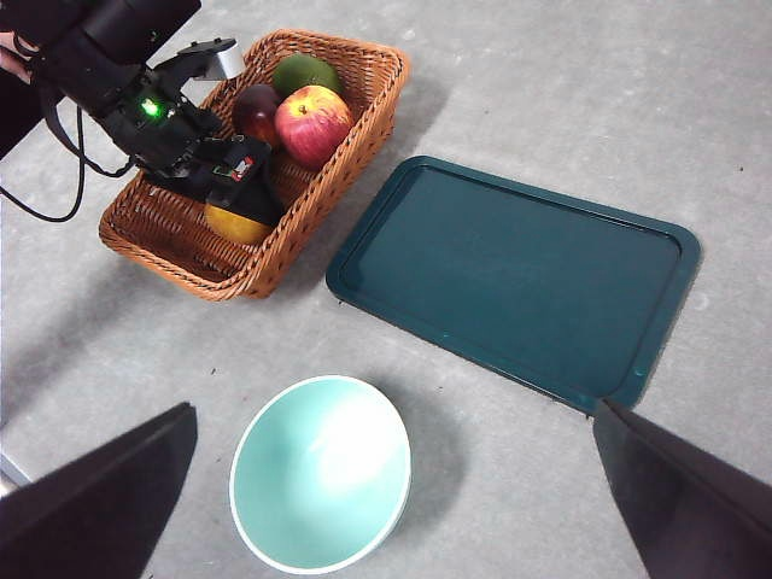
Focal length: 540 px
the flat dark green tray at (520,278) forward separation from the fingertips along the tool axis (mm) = 301
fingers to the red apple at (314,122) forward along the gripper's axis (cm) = 39.7
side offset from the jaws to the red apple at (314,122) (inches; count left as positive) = +2.8
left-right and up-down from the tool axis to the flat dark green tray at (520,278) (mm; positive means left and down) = -99, +77
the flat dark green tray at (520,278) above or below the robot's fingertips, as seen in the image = above
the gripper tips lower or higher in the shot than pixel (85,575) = higher
